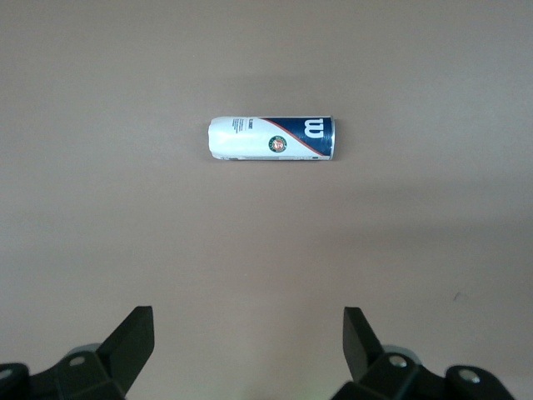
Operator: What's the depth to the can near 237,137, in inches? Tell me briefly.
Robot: Looking through the camera, the can near 237,137 is about 21.0 inches away.
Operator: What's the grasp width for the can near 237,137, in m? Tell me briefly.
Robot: The can near 237,137 is roughly 0.070 metres across.
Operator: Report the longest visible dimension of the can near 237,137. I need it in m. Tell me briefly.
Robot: The object referred to as the can near 237,137 is roughly 0.206 metres long.
